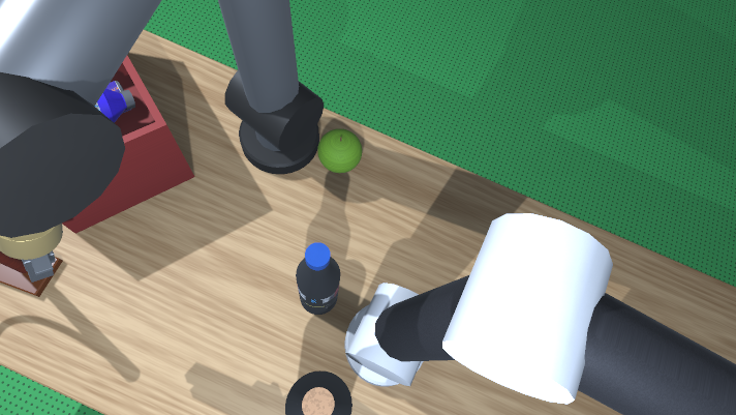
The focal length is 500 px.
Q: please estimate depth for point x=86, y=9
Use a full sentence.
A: The distance from the camera to point x=86, y=9 comes out to 339 mm.
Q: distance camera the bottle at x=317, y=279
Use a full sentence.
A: The distance from the camera to the bottle at x=317, y=279 comes out to 640 mm.
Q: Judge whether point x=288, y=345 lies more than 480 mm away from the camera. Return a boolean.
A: True
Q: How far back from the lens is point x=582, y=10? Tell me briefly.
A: Point x=582, y=10 appears at a camera distance of 1929 mm.
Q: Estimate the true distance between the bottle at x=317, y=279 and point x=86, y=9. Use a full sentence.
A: Going straight from the bottle at x=317, y=279 to point x=86, y=9 covers 395 mm.
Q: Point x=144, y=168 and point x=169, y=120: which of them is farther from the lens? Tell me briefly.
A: For point x=144, y=168 versus point x=169, y=120, the deeper object is point x=169, y=120.
